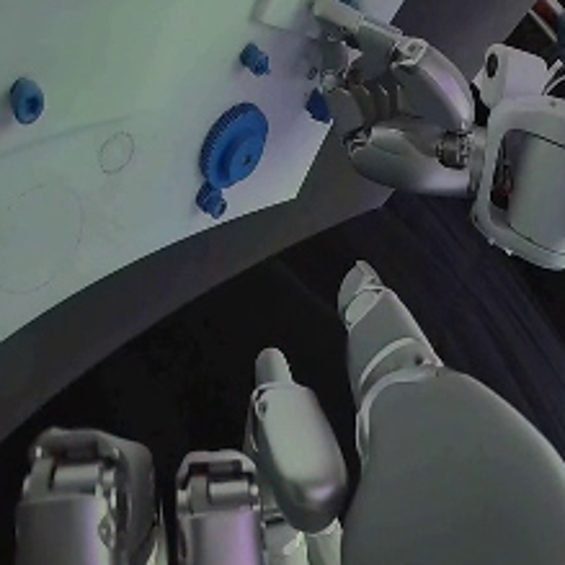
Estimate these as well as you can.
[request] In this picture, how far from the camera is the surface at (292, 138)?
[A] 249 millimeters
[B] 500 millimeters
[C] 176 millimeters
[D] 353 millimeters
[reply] D
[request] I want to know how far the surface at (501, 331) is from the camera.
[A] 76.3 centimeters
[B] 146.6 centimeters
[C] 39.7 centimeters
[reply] B
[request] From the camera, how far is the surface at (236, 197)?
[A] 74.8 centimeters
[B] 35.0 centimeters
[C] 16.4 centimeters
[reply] B
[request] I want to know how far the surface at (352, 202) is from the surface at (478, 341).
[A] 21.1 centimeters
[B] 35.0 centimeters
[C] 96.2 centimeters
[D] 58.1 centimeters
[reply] C
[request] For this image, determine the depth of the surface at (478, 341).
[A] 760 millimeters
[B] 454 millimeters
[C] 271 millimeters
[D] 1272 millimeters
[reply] D
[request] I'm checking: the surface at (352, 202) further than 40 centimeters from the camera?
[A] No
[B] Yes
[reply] B
